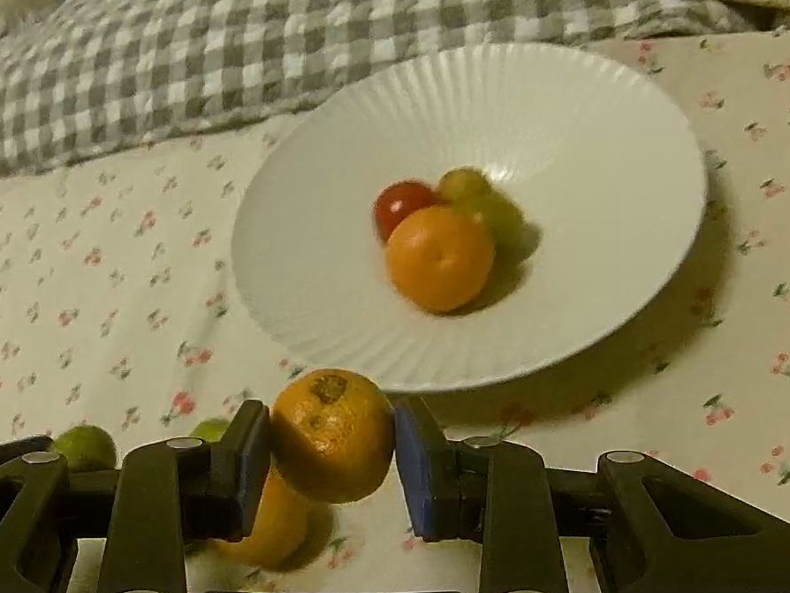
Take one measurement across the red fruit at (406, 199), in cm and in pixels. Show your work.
Physical size: about 2.9 cm
Edges: (375, 224), (426, 184)
Size in pixels = sqrt((426 - 375)^2 + (224 - 184)^2) = 65 px
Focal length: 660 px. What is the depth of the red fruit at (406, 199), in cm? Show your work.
Distance = focal length * physical size / size in pixels = 660 * 2.9 / 65 = 29.4 cm
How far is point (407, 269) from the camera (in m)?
0.259
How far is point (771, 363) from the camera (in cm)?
20.8
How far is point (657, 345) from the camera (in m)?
0.235
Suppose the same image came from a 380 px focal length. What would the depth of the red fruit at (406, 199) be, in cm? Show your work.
Distance = focal length * physical size / size in pixels = 380 * 2.9 / 65 = 17.0 cm
